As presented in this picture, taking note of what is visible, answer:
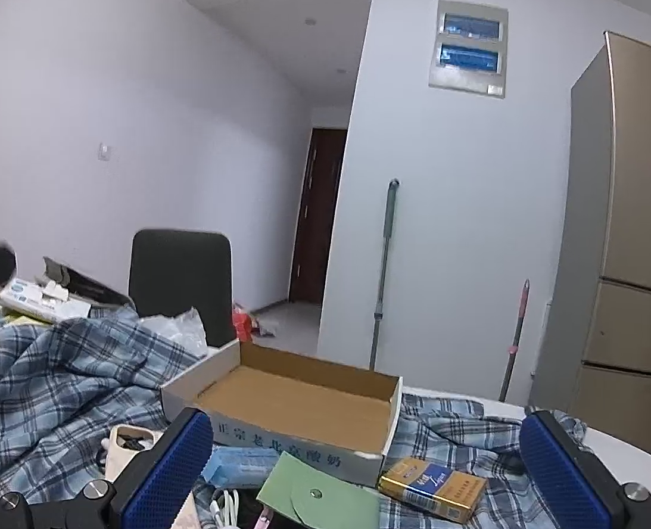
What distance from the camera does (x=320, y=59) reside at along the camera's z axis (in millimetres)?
2926

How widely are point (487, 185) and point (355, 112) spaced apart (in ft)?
2.099

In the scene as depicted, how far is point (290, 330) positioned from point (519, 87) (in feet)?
8.952

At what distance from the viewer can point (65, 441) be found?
0.867ft

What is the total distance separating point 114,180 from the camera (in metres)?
1.779

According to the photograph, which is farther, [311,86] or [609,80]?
[311,86]

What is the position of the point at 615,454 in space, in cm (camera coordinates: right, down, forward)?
(39.0, 24.8, 32.8)

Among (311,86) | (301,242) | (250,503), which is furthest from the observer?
(301,242)

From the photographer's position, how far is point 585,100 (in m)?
1.012

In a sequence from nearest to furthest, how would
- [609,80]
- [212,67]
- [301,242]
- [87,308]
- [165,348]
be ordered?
[165,348], [87,308], [609,80], [212,67], [301,242]

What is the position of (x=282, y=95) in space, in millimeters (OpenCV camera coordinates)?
(-472, -1738, 3455)

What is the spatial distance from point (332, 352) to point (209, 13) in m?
2.432

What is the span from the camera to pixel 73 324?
1.253 ft

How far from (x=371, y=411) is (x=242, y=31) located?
9.618 feet

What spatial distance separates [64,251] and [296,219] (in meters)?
3.099

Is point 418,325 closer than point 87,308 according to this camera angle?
No

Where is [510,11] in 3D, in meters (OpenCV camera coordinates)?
(0.808, -1.225, 1.249)

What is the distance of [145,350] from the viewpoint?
1.385ft

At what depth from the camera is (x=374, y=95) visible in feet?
4.838

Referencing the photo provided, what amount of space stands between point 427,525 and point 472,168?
1384mm

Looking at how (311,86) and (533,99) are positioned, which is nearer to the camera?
(533,99)

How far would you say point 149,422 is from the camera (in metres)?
0.334

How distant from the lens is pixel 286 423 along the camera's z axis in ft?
1.256
